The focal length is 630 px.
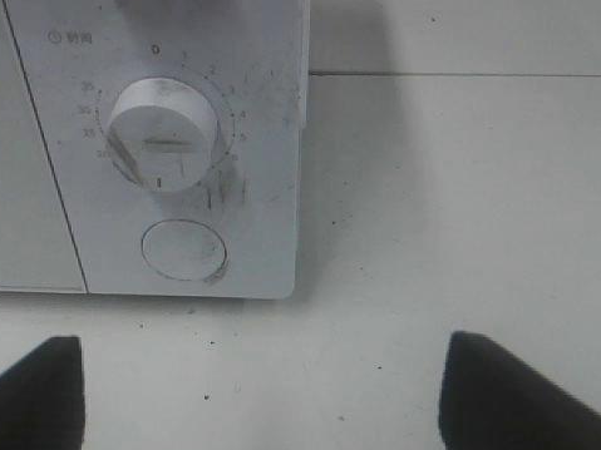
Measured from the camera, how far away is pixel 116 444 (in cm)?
24.0

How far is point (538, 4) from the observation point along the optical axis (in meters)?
0.59

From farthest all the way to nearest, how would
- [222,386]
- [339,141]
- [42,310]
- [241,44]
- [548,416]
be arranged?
[339,141] → [42,310] → [222,386] → [241,44] → [548,416]

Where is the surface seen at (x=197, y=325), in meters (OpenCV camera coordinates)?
(-0.047, 0.046, 0.286)

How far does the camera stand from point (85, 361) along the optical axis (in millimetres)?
269

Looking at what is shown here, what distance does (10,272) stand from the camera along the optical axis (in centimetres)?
26.9

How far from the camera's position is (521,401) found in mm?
93

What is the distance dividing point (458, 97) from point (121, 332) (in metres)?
0.30

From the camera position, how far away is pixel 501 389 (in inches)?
3.87

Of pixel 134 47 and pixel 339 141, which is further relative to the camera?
pixel 339 141

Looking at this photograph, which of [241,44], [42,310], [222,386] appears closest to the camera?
[241,44]

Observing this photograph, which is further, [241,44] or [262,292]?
[262,292]

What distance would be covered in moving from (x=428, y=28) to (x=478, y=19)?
50 millimetres

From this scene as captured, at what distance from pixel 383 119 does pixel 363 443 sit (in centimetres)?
24.4

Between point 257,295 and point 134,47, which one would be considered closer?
point 134,47

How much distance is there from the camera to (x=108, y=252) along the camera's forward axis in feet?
0.85

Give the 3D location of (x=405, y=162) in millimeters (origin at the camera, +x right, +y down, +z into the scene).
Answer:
(65, -39, 393)

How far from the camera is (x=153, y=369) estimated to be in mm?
267

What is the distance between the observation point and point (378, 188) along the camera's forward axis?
0.37m

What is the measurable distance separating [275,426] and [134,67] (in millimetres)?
146

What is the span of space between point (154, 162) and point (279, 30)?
59 millimetres

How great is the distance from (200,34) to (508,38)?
0.40m

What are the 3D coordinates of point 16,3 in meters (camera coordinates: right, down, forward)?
(-0.088, -0.069, 0.190)
